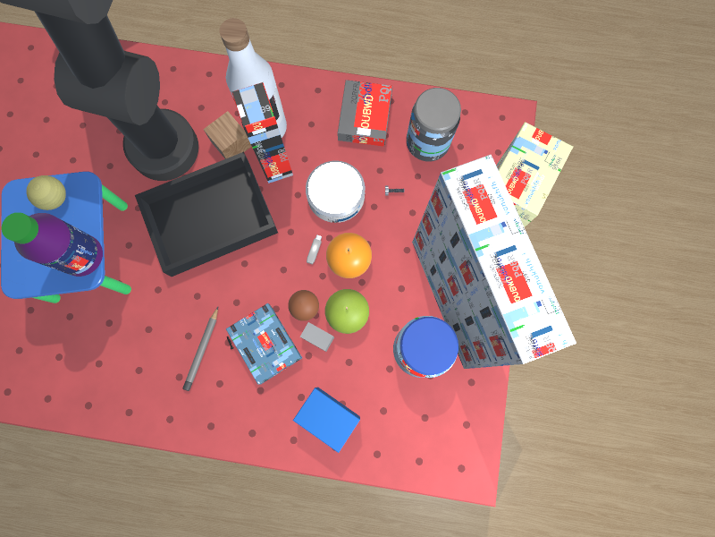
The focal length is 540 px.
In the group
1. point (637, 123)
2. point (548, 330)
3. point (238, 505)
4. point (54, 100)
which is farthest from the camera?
point (637, 123)

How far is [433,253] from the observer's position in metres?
0.678

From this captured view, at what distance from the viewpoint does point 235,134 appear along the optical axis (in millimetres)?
771

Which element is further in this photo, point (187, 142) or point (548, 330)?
point (187, 142)

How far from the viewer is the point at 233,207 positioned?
79.3 centimetres

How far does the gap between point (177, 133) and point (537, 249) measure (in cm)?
119.8

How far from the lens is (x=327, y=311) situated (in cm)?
72.2

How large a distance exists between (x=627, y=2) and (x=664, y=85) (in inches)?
12.61

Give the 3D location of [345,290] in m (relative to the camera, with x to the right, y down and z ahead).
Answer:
(-0.016, 0.030, 0.728)

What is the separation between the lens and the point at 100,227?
685 millimetres

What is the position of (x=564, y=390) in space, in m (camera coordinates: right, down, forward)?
(0.602, 0.355, 1.568)

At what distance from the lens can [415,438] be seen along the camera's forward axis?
731 mm

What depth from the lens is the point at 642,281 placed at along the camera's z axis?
64.25 inches

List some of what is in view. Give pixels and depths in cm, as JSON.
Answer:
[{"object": "bottle", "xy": [53, 242], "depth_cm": 57.8}, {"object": "ball", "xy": [303, 305], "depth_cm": 72.4}]

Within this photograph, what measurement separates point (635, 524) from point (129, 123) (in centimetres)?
160.8

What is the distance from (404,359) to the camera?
65.7 centimetres

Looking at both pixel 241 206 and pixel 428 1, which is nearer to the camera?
pixel 241 206

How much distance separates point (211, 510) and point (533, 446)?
0.924m
